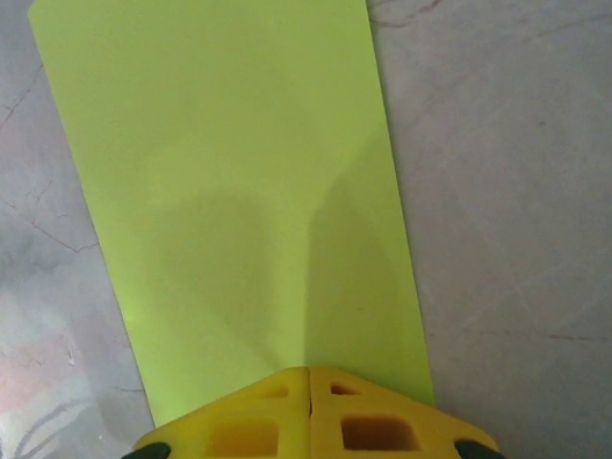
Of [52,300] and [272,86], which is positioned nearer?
[272,86]

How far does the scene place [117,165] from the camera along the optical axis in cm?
11.4

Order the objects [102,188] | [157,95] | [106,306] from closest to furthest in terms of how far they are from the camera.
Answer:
1. [157,95]
2. [102,188]
3. [106,306]

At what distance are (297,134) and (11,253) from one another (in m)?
0.162

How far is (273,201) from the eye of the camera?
0.085 m

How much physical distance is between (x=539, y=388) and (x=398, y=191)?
3.5 cm

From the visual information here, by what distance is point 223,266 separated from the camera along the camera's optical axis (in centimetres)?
9.9

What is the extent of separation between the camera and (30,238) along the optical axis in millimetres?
166

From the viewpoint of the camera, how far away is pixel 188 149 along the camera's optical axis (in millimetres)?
95

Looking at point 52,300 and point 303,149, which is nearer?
point 303,149

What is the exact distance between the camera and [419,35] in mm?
61

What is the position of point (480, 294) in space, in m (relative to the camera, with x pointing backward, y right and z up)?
(-0.066, 0.025, -0.009)

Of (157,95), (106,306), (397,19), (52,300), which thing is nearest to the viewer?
(397,19)

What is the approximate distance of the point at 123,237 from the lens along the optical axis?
0.402ft

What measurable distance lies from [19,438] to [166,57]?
0.881ft

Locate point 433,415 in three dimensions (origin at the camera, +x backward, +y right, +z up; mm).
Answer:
(-70, 20, -29)

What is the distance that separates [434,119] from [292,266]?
1.52 inches

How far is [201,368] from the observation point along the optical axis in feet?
0.382

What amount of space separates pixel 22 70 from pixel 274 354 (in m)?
0.113

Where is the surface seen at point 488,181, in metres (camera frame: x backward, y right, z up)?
(-0.061, 0.024, 0.006)

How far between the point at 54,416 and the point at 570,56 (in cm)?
24.1

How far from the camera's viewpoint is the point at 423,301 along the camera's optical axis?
73 mm

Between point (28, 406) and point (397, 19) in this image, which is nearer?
point (397, 19)
